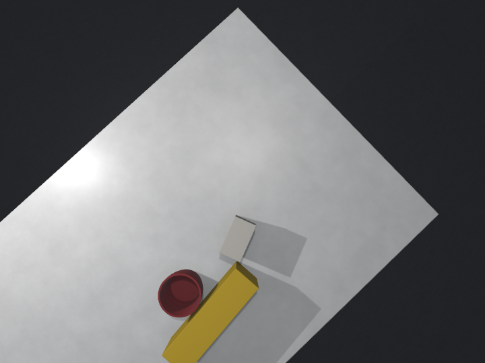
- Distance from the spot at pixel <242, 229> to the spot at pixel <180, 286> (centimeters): 20.5
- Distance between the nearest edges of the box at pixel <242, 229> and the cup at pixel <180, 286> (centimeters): 7.1
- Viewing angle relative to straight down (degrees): 4
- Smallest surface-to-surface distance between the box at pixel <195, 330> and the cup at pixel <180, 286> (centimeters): 0.6
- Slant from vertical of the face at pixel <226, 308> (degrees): 90
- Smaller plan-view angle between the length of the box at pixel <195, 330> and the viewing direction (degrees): 40
